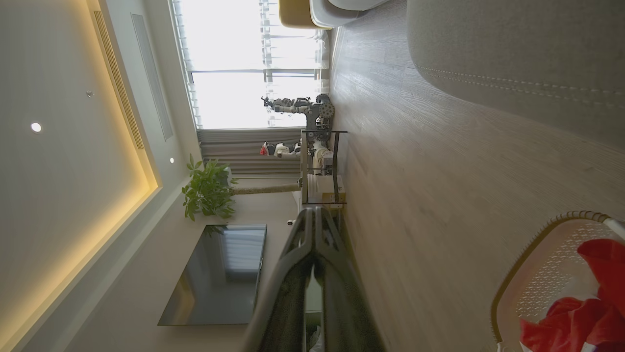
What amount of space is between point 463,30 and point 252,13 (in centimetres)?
404.2

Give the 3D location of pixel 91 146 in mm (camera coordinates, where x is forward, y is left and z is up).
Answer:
(2645, 2464, 328)

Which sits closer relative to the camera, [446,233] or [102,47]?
[446,233]

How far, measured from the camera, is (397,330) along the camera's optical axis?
132.8 cm

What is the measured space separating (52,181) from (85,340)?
147.5cm

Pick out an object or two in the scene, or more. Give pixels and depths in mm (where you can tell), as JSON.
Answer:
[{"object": "plant", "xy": [210, 190], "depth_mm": 3725}, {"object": "television", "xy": [220, 274], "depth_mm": 2506}, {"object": "basket", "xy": [538, 240]}]

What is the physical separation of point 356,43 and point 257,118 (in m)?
2.527

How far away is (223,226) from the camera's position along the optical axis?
3.183 meters

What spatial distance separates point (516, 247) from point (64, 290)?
3105 mm

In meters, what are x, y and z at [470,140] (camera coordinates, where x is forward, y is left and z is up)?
(0.717, -0.468, 0.106)

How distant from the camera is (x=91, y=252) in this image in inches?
95.45

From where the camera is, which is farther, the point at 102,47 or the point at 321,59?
the point at 321,59

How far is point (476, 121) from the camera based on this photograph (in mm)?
690

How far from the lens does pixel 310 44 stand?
3.651 metres

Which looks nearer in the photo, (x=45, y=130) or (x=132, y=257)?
(x=45, y=130)

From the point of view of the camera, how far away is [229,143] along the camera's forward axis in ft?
13.889

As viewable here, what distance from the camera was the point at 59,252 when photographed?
2.208 meters

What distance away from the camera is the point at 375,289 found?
1.715m
